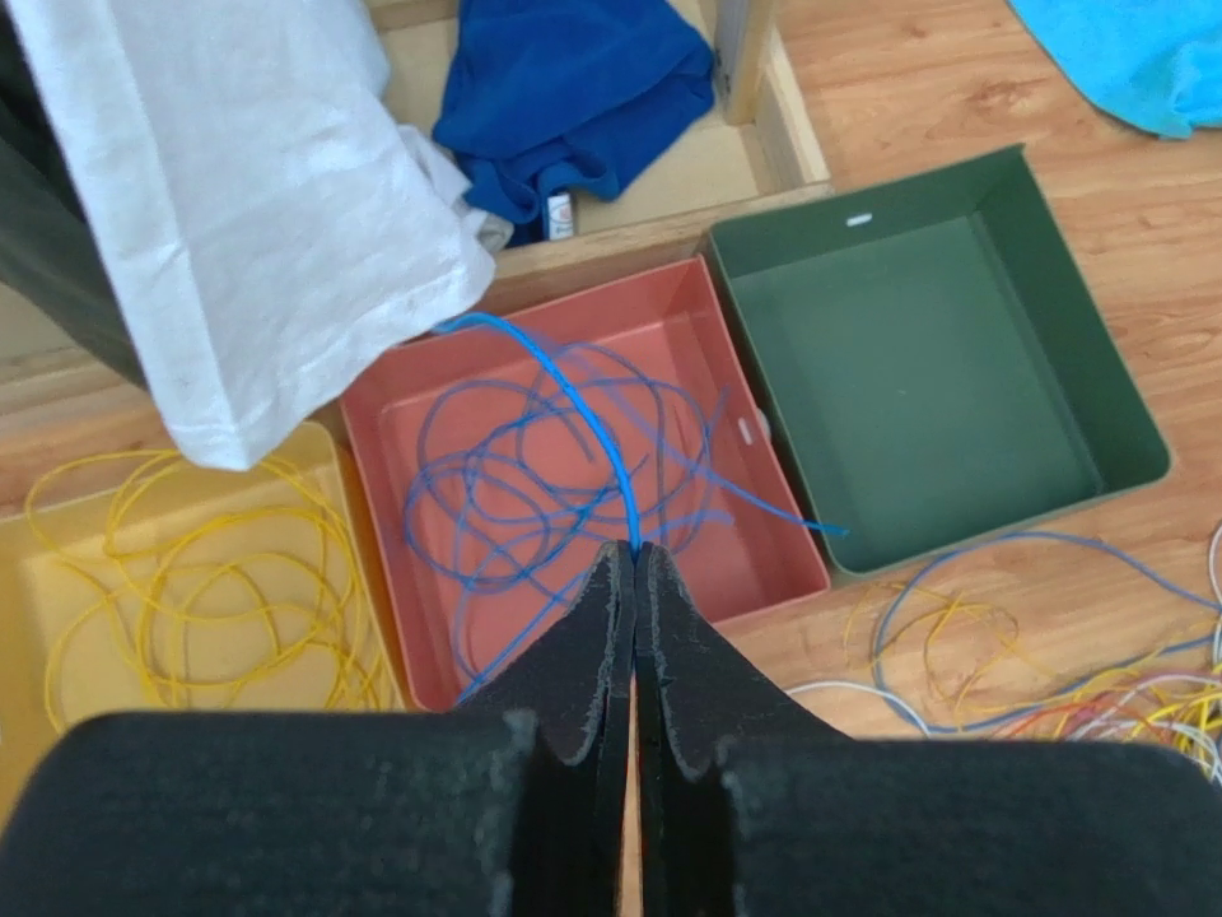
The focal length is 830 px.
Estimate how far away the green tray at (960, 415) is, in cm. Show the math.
Physical span ≈ 20.0 cm
Edge pixels: (882, 186), (997, 530)
Apparent span = √((997 − 882)² + (530 − 186)²) = 363 px
Depth = focal length × physical span / apparent span = 830 × 20.0 / 363 = 45.7 cm
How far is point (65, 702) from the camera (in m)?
0.42
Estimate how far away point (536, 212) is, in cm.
46.5
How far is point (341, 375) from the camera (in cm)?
29.2
